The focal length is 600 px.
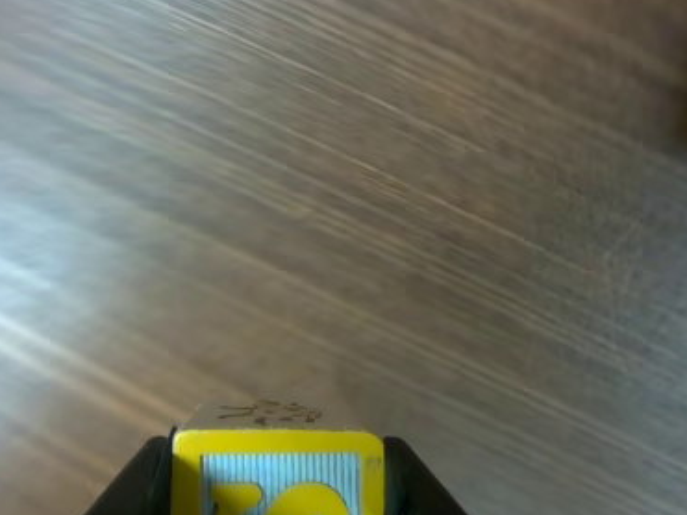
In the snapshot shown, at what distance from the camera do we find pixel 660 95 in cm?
14.1

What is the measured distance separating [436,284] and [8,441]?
5.60 inches

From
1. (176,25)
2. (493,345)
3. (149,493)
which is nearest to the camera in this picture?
(149,493)

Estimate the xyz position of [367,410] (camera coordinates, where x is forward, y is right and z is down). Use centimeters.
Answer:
(17.0, 0.6, 4.3)

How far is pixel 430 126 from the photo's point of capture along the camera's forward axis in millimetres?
146

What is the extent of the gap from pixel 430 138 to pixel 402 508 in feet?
0.30

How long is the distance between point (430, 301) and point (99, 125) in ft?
0.32

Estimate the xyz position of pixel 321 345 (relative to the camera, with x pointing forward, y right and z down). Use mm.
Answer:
(165, -6, 24)

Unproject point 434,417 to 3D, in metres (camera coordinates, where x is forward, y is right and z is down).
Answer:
(0.169, 0.024, 0.044)

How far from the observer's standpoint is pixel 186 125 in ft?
0.49

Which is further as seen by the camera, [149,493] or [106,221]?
[106,221]

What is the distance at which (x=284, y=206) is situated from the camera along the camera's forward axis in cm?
15.3

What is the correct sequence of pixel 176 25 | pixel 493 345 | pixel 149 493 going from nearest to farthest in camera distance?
pixel 149 493 < pixel 176 25 < pixel 493 345

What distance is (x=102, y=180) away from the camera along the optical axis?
6.07 inches

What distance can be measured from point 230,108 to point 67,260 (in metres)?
0.06

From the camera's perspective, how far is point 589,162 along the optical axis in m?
0.15

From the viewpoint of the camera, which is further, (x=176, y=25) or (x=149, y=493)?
(x=176, y=25)

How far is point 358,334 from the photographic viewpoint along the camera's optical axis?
0.16 meters

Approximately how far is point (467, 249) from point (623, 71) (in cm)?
5.3

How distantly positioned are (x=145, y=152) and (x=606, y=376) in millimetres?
132

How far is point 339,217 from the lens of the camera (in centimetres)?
15.4

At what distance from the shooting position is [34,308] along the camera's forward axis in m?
0.17

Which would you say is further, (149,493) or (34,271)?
(34,271)
